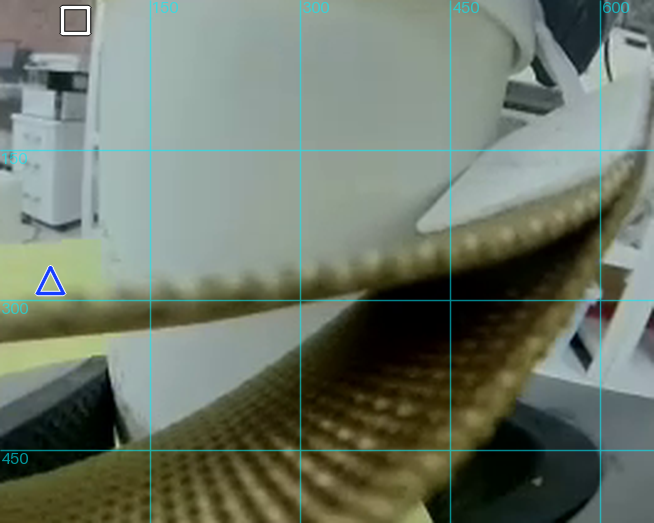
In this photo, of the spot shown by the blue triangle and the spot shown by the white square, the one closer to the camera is the spot shown by the blue triangle.
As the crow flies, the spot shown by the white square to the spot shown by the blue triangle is 2.59 metres.
